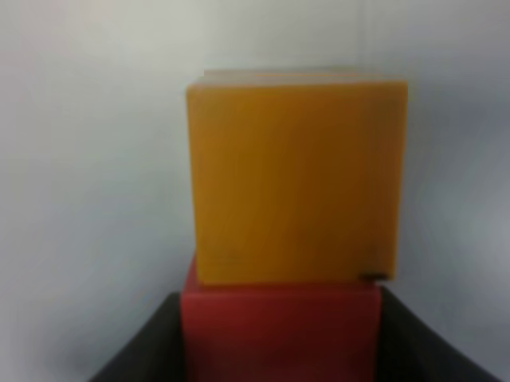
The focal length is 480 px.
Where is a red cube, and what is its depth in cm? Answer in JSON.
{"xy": [300, 333], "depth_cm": 10.1}
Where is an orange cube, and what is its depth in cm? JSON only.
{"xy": [298, 154], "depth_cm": 9.0}
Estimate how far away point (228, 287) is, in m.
0.10
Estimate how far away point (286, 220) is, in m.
0.09
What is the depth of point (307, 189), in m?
0.09
